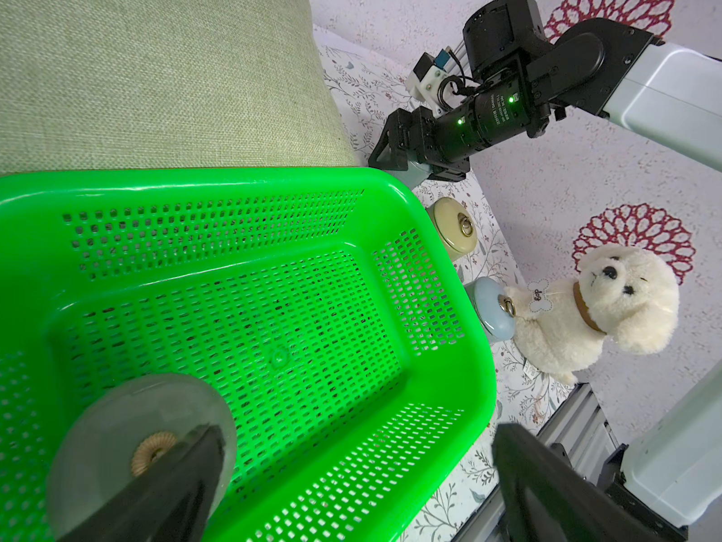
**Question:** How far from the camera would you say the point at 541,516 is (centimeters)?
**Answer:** 7.5 centimeters

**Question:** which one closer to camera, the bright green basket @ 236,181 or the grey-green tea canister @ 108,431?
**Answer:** the grey-green tea canister

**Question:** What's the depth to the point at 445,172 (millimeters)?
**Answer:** 392 millimeters

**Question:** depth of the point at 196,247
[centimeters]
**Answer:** 25.7 centimeters

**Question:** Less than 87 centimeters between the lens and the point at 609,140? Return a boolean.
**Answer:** true

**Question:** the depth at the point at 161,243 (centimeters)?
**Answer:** 23.4 centimeters

